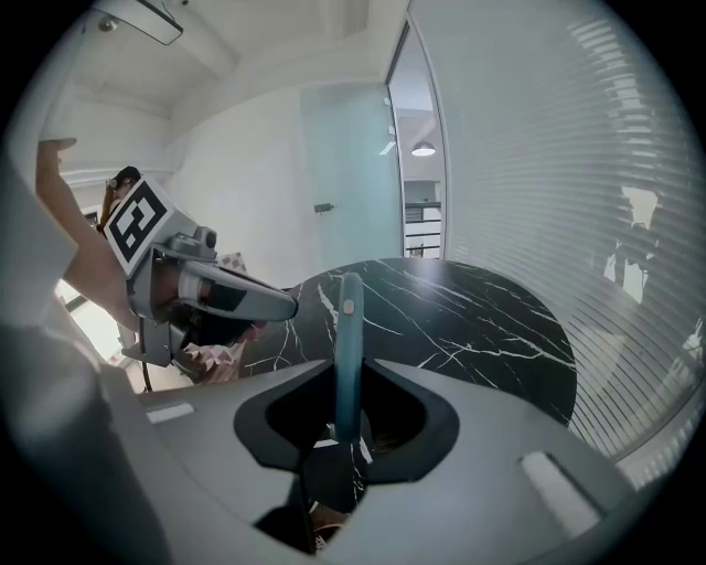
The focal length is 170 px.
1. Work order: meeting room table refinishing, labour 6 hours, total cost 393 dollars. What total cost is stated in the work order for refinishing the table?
393 dollars
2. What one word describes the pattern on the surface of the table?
Marbled
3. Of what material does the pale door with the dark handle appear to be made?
The door appears to be made of glass.
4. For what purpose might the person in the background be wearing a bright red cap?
The cap is black, not red.
5. Depth to the spot at (348, 341), please. Use cm.
about 10.1 centimeters
